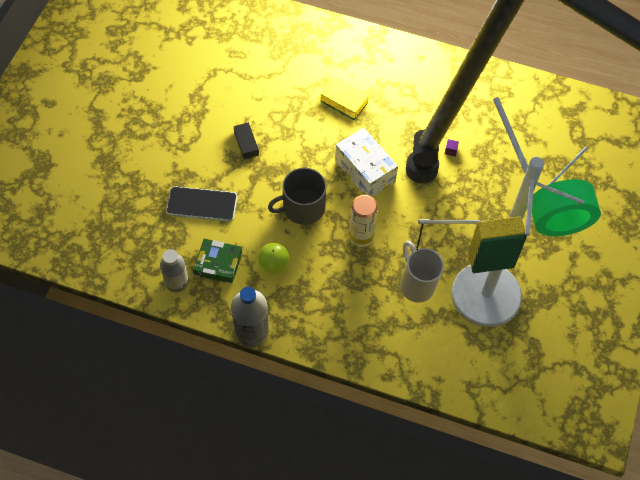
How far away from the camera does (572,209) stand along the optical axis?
1.662 metres

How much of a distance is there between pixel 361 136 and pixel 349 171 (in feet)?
0.263

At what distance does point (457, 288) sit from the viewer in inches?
80.70

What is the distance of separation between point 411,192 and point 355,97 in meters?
0.262

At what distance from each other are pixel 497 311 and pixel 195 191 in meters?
0.691

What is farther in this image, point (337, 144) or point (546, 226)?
point (337, 144)

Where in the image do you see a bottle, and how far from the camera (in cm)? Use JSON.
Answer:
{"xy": [174, 271], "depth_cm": 197.7}

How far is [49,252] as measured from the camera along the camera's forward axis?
2090 mm

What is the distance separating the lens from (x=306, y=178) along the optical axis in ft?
6.999

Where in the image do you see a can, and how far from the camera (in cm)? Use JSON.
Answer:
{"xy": [363, 220], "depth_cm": 200.1}

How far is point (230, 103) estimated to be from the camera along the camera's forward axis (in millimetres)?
2278

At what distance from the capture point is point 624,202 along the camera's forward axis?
2.170 m

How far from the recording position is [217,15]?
2.400 metres

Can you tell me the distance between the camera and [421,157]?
2.101m

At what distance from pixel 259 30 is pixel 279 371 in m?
0.992

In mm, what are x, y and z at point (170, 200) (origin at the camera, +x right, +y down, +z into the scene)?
(-322, -85, 2145)

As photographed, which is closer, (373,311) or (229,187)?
(373,311)

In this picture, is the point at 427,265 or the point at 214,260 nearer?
the point at 427,265

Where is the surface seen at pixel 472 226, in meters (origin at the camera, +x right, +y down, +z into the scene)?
(0.327, -0.029, 2.136)
